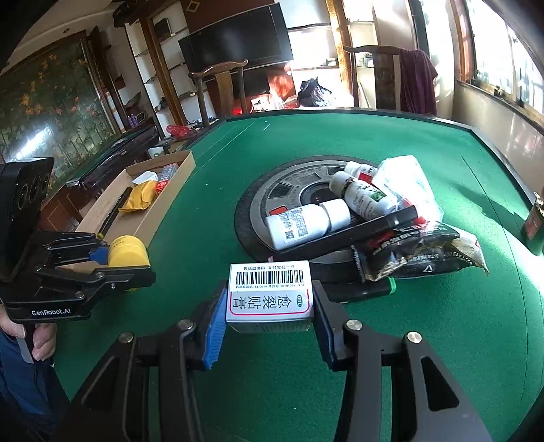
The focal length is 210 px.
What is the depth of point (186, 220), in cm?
28.9
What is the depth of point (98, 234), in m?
0.284
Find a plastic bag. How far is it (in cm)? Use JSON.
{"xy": [408, 184], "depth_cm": 17.8}
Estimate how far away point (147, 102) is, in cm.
237.8
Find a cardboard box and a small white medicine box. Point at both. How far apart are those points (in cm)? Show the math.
Cardboard box: pixel (168, 201), depth ≈ 31.6 cm
Small white medicine box: pixel (270, 294), depth ≈ 10.6 cm
Offset across the image ≈ 18.7 cm
Depth offset = 31.6 - 10.6 = 21.0 cm
Distance = sqrt(offset across the image^2 + depth offset^2) = sqrt(18.7^2 + 21.0^2) = 28.1 cm
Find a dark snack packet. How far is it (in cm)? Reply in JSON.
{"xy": [418, 252], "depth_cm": 13.0}
